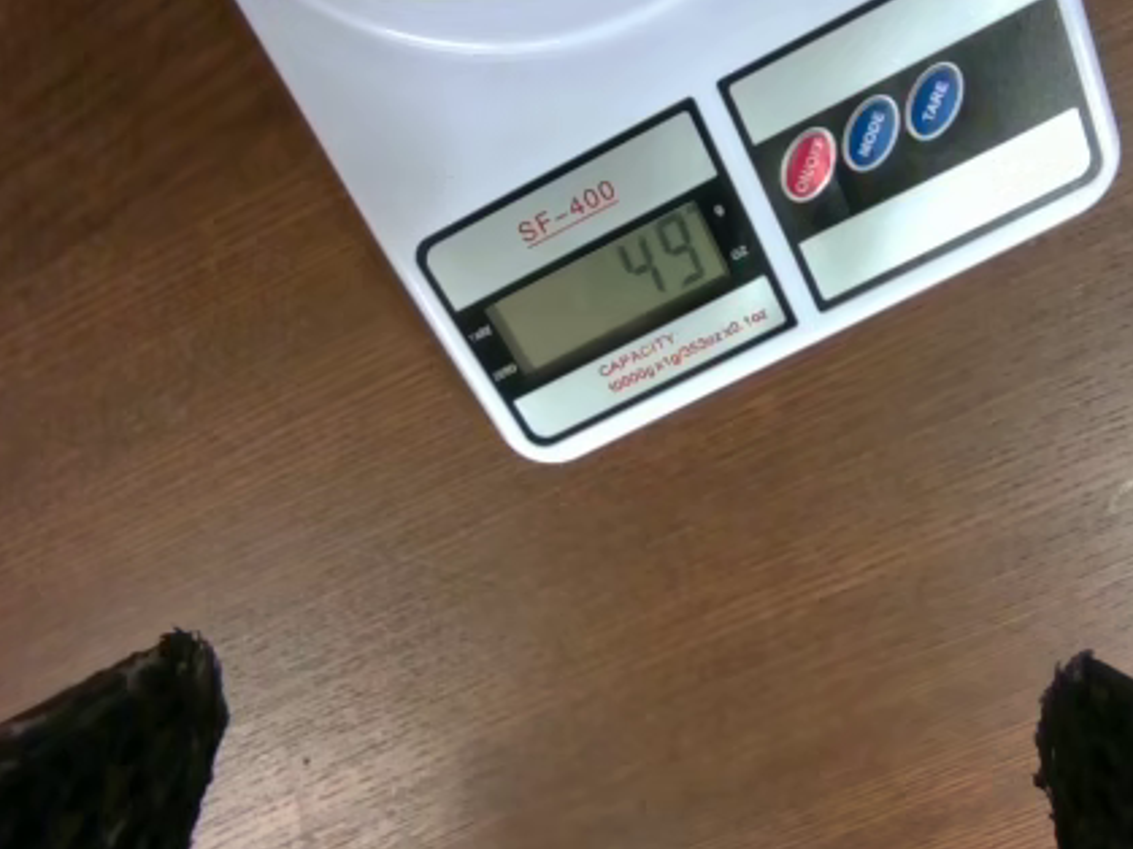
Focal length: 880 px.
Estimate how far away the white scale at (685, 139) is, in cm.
19.0
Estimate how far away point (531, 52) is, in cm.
17.7
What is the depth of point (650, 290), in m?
0.197
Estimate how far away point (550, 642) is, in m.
0.242
